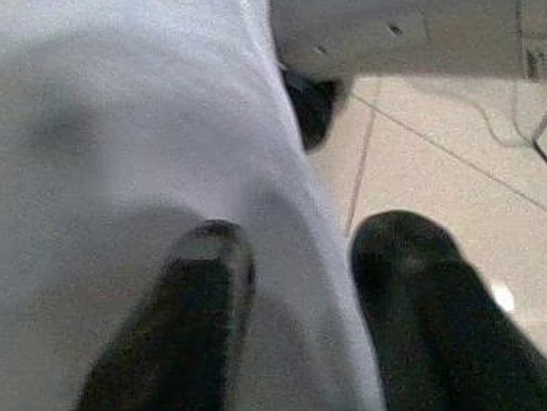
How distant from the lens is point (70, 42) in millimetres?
165

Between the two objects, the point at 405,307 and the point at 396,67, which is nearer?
the point at 405,307

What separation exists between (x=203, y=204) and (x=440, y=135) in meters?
0.813

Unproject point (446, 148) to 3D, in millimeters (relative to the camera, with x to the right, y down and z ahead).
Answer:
(256, -85, 890)

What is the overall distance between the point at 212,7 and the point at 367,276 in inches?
7.21

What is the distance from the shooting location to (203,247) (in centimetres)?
8.5

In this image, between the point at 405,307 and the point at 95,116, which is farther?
the point at 95,116

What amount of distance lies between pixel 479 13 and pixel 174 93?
176mm

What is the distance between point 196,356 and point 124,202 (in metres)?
0.062

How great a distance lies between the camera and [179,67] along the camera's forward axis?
0.167 m

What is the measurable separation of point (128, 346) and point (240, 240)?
2.9 centimetres

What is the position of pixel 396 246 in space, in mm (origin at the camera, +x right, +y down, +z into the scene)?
(18, 6, 86)

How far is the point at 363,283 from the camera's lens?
3.66 inches

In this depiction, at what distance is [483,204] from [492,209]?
1.8 centimetres

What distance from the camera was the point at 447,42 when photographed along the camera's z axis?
0.965ft

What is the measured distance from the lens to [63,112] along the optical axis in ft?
0.454

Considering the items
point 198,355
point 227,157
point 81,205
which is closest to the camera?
point 198,355

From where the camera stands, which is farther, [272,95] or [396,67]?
[396,67]

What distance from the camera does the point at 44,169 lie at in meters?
0.127

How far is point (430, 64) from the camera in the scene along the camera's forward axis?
1.038 ft

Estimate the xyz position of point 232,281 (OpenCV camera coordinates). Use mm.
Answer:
(-5, 10, 78)

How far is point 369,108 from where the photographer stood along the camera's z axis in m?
0.851

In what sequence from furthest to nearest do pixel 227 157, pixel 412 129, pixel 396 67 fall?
pixel 412 129, pixel 396 67, pixel 227 157
